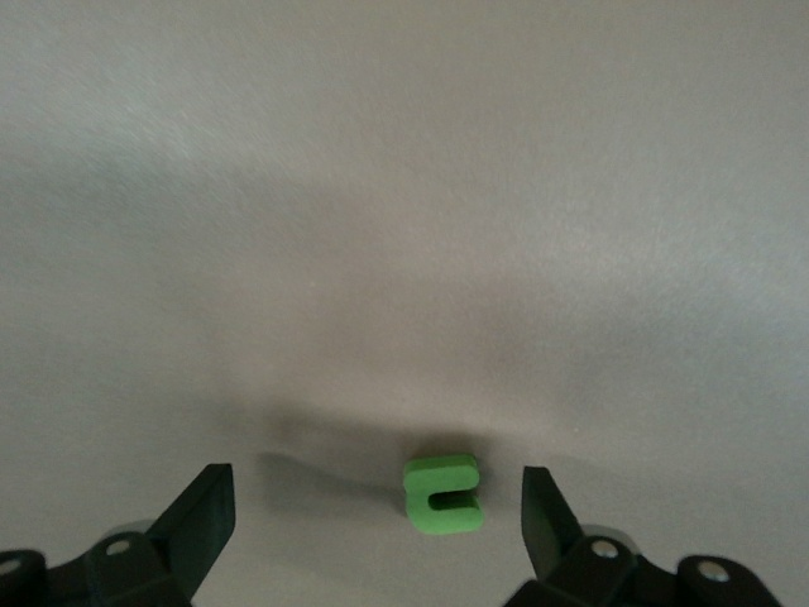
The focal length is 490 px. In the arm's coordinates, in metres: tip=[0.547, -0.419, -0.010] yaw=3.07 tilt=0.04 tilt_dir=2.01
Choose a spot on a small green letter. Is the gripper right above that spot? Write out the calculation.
Small green letter: at (444, 495)
Where the gripper would land: (377, 494)
Error right in the image ≈ 0.022 m
Error up in the image ≈ 0.001 m
Image right, in the arm's axes = (cos(yaw), sin(yaw)) = (cos(3.07), sin(3.07)) = (-0.997, 0.072)
Image up, in the arm's axes = (-sin(yaw), cos(yaw)) = (-0.072, -0.997)
Move = error right * image right + error up * image up = 0.022 * (-0.997, 0.072) + 0.001 * (-0.072, -0.997) = (-0.022, 0.001) m
Goal = tip + move = (0.547, -0.419) + (-0.022, 0.001) = (0.525, -0.418) m
Distance to move = sqrt((-0.022)^2 + 0.001^2) = 0.022 m
Lined up (within 0.02 m)? 0.022 >= 0.02, so no
